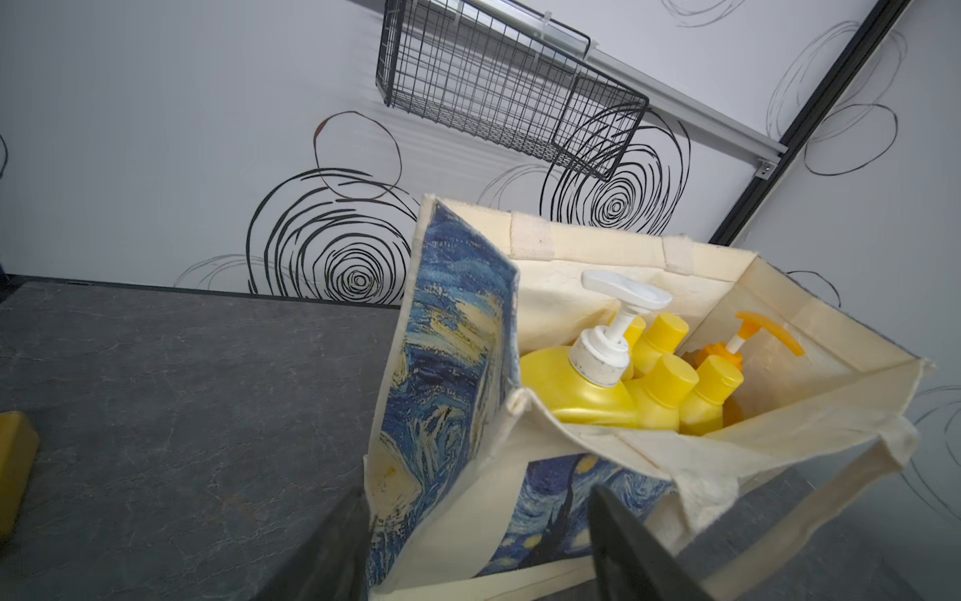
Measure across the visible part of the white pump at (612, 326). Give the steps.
Real size ≈ 6.6 cm
Opposite edges: (593, 382), (629, 279)
Apparent size = √((629 − 593)² + (382 − 279)²) = 109 px
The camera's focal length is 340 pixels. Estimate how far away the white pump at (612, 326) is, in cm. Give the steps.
Distance = focal length × real size / apparent size = 340 × 6.6 / 109 = 20.6 cm
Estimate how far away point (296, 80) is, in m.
0.416
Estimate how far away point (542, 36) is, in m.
0.423
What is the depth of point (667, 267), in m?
0.312
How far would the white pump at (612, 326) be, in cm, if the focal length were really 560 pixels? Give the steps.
Distance = focal length × real size / apparent size = 560 × 6.6 / 109 = 33.9 cm
